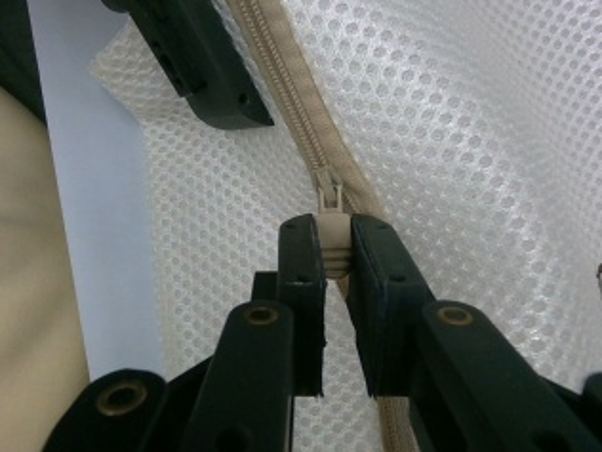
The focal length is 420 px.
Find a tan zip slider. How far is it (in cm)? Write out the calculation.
Position in the image: (332, 218)
Edge pixels: (323, 169), (343, 276)
Size in pixels = sqrt((343 - 323)^2 + (276 - 169)^2) = 109 px
Physical size: about 2.6 cm
Distance = focal length * physical size / size in pixels = 420 * 2.6 / 109 = 10.0 cm
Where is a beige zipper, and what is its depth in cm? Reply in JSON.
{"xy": [345, 193], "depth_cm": 10.3}
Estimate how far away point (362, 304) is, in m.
0.09
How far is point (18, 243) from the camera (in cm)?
19.5
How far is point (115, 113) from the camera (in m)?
0.16
